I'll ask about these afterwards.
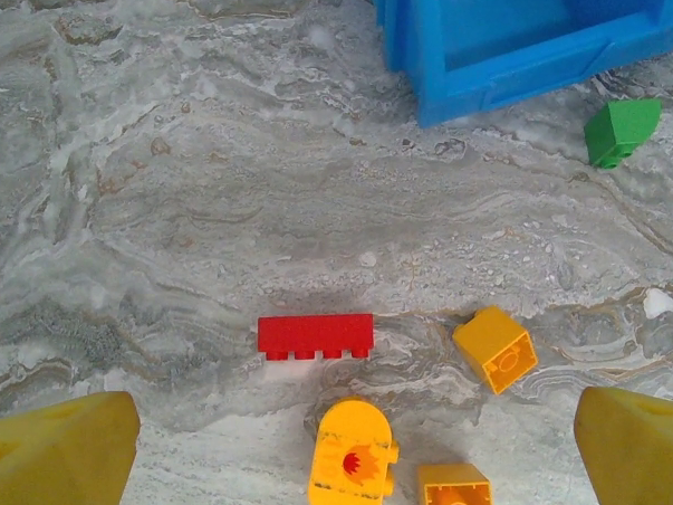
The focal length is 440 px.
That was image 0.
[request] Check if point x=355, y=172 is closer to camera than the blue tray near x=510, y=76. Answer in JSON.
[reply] {"estimate": false}
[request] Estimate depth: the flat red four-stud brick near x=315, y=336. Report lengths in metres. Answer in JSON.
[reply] {"estimate_m": 0.240}
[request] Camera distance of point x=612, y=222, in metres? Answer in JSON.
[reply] {"estimate_m": 0.274}
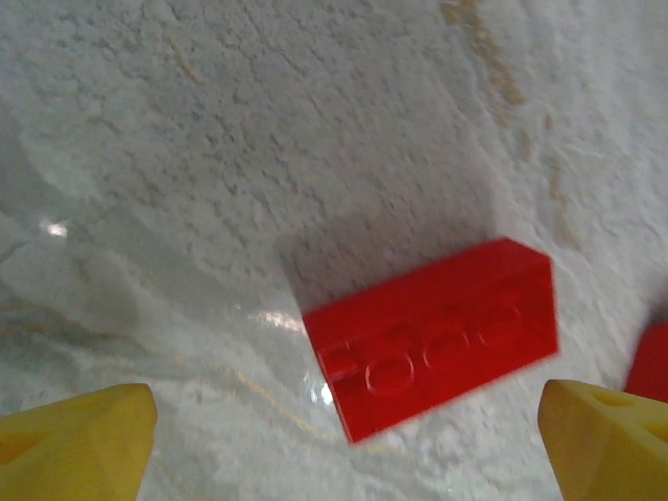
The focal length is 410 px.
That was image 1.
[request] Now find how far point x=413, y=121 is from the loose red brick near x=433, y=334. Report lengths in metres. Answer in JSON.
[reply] {"estimate_m": 0.055}
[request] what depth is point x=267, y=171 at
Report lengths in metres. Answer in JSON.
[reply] {"estimate_m": 0.102}
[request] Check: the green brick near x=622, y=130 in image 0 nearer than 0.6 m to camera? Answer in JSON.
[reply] {"estimate": true}
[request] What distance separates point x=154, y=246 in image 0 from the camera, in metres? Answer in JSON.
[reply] {"estimate_m": 0.293}
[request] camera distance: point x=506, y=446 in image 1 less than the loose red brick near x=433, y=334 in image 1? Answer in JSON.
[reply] {"estimate": false}
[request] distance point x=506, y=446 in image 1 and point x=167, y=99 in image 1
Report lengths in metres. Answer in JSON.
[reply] {"estimate_m": 0.163}
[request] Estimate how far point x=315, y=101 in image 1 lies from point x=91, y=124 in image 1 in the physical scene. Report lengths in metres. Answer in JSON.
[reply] {"estimate_m": 0.050}
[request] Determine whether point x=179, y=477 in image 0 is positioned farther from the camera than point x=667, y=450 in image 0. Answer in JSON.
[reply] {"estimate": true}
